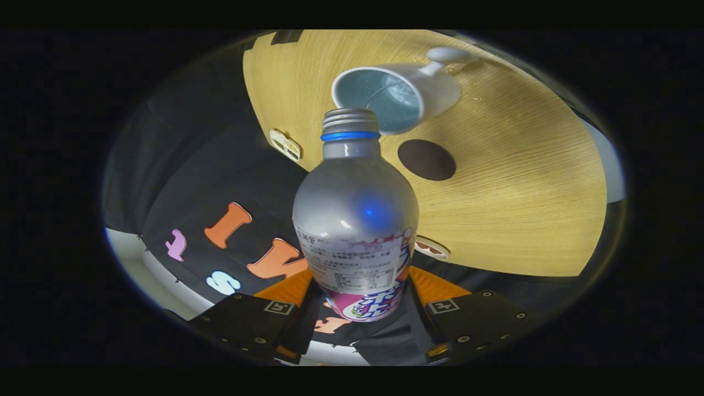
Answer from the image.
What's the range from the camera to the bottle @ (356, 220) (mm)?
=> 72 millimetres.
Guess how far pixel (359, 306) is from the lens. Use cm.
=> 9.9 centimetres.
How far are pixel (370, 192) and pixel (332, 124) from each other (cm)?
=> 4.2 centimetres.
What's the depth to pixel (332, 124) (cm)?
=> 7.8 centimetres.
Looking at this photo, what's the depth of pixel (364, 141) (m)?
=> 0.080 metres.
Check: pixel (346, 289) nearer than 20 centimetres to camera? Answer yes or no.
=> Yes.
